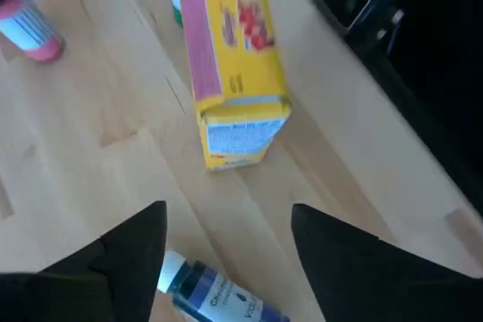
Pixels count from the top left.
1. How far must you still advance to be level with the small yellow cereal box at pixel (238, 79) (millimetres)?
Approximately 24 millimetres
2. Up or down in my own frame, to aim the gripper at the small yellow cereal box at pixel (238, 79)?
Up
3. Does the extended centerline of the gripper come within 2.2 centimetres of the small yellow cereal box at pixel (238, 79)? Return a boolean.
False
